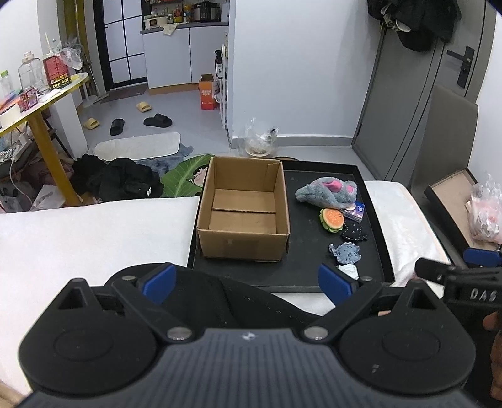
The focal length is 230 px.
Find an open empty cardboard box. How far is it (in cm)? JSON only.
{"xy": [244, 210], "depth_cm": 50.3}
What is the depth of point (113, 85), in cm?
233.0
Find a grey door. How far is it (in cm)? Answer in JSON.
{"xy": [417, 87], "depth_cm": 84.5}
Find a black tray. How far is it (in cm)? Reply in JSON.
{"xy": [375, 219], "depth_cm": 48.7}
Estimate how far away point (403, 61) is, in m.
0.872
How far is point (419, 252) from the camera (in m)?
0.441
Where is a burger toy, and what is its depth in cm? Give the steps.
Pixel: (332, 219)
Endpoints: (319, 219), (344, 222)
Size in pixels = √((344 - 319)² + (222 - 219)²) = 25 px
Actual size ≈ 5.4 cm
Distance from the camera = focal length · actual size / size in pixels = 230 · 5.4 / 25 = 49.7 cm
